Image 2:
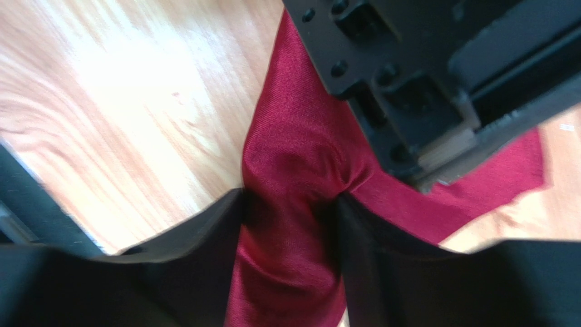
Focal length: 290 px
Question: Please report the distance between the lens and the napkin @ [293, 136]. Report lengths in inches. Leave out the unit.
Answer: 5.0

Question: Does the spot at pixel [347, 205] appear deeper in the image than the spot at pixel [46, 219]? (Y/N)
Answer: N

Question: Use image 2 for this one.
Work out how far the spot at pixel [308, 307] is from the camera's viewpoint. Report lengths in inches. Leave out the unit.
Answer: 5.6

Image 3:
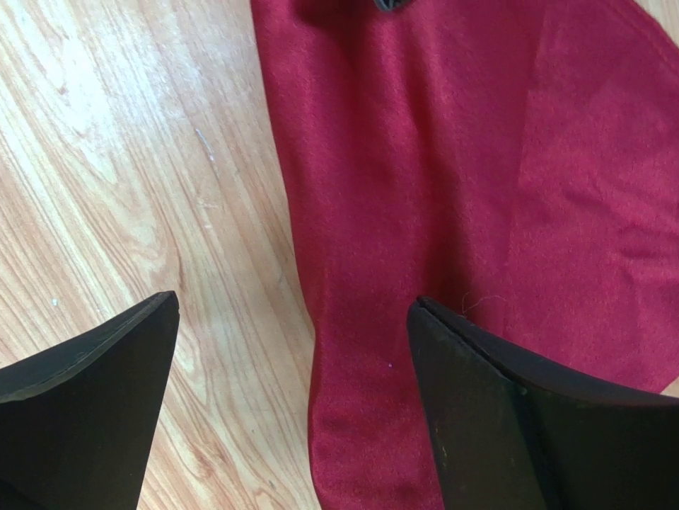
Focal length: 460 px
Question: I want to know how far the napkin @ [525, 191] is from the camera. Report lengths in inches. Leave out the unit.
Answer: 7.1

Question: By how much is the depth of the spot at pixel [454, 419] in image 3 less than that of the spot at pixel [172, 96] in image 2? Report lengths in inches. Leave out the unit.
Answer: 1.0

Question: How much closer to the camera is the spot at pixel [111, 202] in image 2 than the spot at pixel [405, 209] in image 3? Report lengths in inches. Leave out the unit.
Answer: 1.0

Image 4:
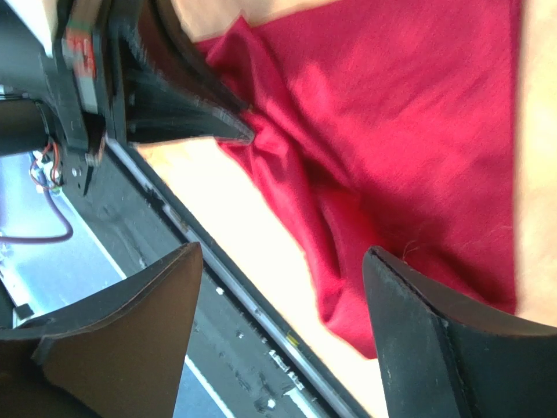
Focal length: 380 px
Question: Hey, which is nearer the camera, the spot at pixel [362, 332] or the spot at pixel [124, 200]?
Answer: spot at pixel [362, 332]

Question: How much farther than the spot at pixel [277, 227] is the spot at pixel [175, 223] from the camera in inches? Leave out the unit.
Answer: 3.8

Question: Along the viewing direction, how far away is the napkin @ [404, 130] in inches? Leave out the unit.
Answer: 7.8

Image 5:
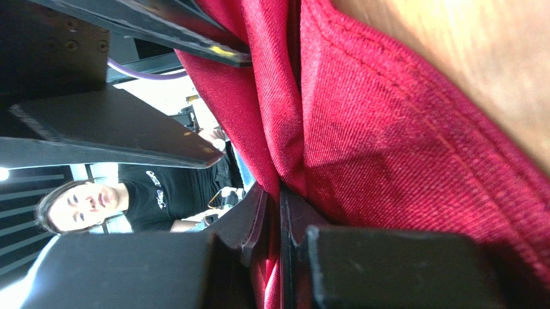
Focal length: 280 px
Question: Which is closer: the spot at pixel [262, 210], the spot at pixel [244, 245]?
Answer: spot at pixel [244, 245]

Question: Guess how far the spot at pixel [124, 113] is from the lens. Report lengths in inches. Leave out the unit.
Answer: 5.0

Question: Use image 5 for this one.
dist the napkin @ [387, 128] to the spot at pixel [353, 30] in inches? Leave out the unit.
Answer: 1.0

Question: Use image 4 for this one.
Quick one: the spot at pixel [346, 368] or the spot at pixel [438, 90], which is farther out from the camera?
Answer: spot at pixel [346, 368]

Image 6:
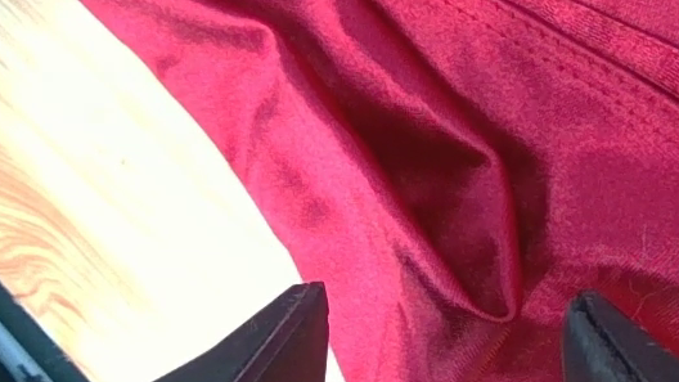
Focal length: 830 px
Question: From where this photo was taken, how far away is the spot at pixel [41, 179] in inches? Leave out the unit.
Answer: 11.7

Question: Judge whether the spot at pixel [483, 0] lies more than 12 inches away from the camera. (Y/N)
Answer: N

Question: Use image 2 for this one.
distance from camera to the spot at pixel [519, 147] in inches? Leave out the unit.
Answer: 6.1

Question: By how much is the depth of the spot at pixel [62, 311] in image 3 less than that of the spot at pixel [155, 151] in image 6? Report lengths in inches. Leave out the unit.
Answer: 3.7

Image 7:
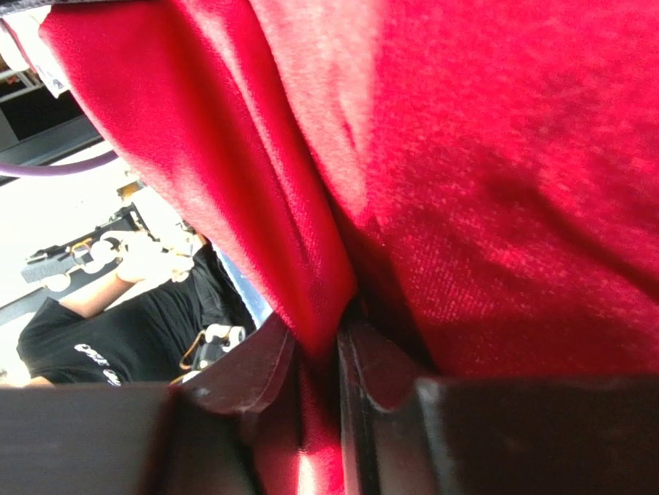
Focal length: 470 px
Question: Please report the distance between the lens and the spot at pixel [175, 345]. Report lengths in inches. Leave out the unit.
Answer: 41.3

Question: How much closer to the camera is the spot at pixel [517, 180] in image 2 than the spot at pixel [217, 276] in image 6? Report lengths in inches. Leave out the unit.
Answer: 3.6

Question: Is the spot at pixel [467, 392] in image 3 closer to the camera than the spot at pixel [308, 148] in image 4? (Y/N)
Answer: Y

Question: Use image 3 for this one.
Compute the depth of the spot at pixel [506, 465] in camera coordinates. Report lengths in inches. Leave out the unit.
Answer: 3.3

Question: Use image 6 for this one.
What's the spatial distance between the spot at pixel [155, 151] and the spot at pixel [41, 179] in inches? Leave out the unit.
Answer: 2.3

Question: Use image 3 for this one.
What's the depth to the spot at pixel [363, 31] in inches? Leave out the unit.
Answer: 6.1

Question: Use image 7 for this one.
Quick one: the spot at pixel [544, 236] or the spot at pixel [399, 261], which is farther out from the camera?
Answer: spot at pixel [399, 261]

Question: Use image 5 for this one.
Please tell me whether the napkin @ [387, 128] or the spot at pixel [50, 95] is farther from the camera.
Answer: spot at pixel [50, 95]

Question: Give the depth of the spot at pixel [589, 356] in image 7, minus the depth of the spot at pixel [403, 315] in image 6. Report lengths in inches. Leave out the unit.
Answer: -4.2

